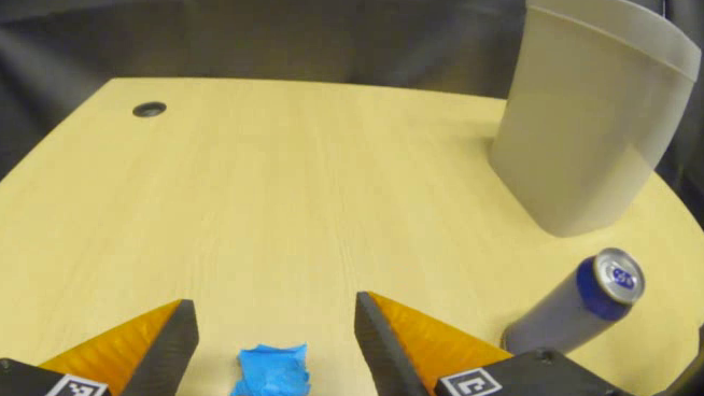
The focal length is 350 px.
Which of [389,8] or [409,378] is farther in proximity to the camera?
[389,8]

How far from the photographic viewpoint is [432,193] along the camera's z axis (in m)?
0.389

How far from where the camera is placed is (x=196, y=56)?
51.8 centimetres

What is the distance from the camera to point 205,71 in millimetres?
544

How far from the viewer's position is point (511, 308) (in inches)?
10.69

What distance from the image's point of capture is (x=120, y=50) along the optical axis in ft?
1.556

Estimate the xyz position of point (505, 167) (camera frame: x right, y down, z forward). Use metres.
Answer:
(0.200, -0.037, 0.414)

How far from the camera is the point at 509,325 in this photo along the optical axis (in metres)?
0.250

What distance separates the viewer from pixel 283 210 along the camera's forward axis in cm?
32.8

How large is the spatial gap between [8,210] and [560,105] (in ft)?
1.947

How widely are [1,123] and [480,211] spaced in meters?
1.039

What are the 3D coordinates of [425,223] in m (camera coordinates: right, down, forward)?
(0.076, 0.030, 0.349)

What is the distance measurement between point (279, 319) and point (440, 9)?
587 millimetres

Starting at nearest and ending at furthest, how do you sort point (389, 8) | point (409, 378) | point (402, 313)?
1. point (409, 378)
2. point (402, 313)
3. point (389, 8)

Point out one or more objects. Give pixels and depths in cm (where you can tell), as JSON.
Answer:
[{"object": "crumpled blue paper ball", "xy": [271, 380]}, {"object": "silver-and-blue pop can", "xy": [578, 302]}, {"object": "pale wooden desktop", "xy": [227, 207], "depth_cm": 31.6}]

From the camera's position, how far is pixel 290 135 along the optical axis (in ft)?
1.448

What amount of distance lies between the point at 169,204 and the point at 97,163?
131 mm

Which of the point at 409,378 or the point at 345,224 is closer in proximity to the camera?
the point at 409,378
